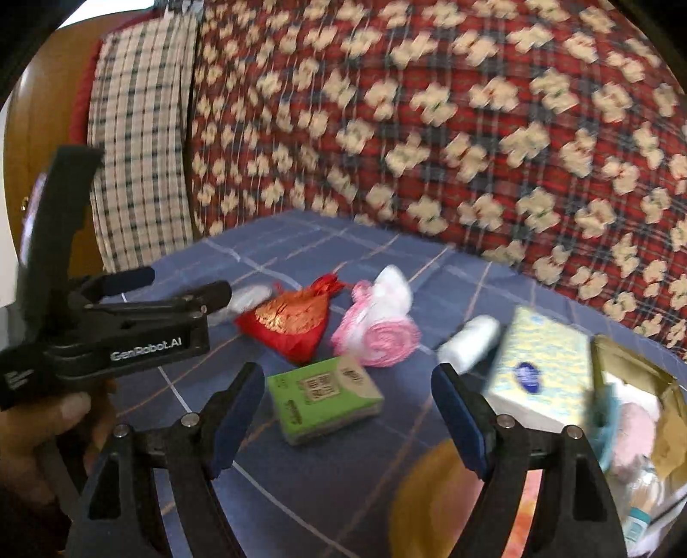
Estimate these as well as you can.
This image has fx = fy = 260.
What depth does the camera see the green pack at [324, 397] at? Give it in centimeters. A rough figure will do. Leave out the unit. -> 16
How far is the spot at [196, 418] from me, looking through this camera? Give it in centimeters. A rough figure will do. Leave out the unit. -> 7
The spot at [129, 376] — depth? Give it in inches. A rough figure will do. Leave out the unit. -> 7
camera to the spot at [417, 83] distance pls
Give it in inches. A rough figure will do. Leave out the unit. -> 13
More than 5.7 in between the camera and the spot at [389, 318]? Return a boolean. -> True
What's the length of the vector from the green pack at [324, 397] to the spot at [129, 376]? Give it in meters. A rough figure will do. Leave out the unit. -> 0.19
